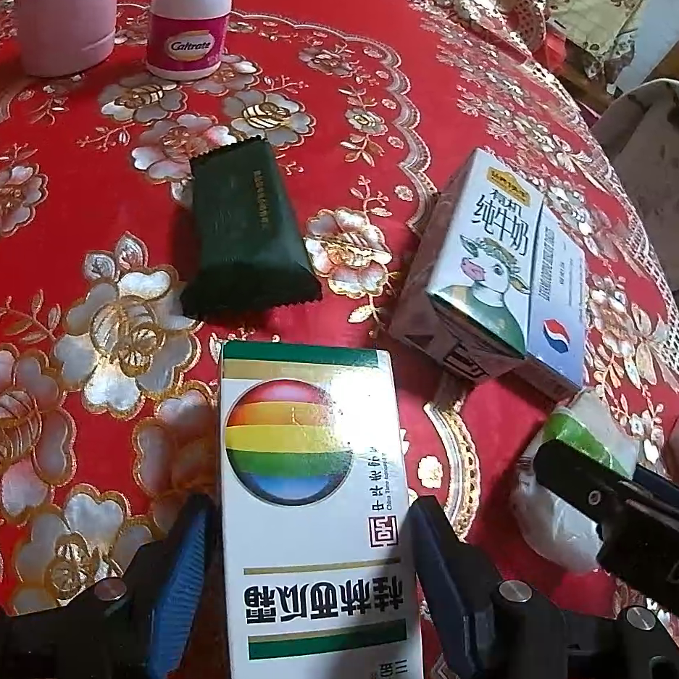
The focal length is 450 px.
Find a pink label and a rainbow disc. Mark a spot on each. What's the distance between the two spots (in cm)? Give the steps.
Pink label: pixel (179, 44), depth ≈ 18.9 cm
Rainbow disc: pixel (288, 450), depth ≈ 11.2 cm
Gap in the image plane ≈ 22.9 cm
Depth gap = 18.9 - 11.2 = 7.7 cm
Distance = √(gap in the image plane² + depth gap²) = √(22.9² + 7.7²) = 24.2 cm
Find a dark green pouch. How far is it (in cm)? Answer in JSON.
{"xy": [255, 264], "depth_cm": 14.9}
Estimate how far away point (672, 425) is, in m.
0.226
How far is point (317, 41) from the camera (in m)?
0.278
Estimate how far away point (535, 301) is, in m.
0.189
